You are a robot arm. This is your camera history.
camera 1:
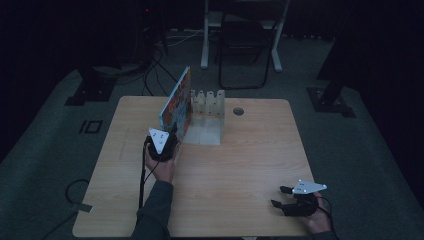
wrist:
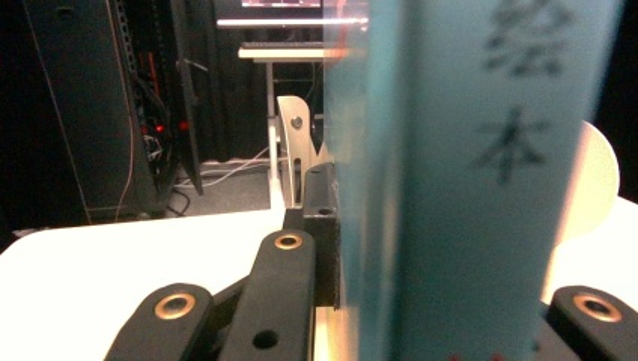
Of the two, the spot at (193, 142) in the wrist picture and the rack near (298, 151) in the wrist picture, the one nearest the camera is the rack near (298, 151) in the wrist picture.
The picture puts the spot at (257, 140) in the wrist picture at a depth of 202.8 cm.
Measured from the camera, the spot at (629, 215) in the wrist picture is 43.3 cm away.
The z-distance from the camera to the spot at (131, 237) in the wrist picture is 38.3 cm.
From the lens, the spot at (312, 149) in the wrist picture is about 28.2 cm away.
